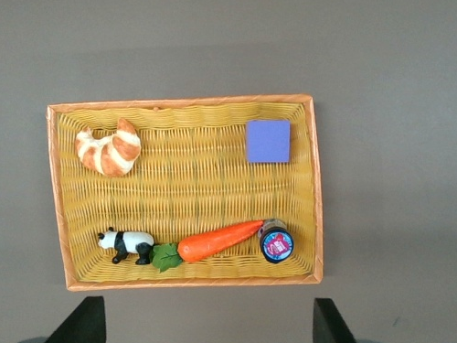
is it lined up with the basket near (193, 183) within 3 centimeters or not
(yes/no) no
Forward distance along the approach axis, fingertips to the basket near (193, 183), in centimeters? 42.4 centimeters
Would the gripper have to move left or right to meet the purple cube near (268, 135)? right
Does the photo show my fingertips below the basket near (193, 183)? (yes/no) yes
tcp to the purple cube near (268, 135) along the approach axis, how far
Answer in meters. 0.360 meters
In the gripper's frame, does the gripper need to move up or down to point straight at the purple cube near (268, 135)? up
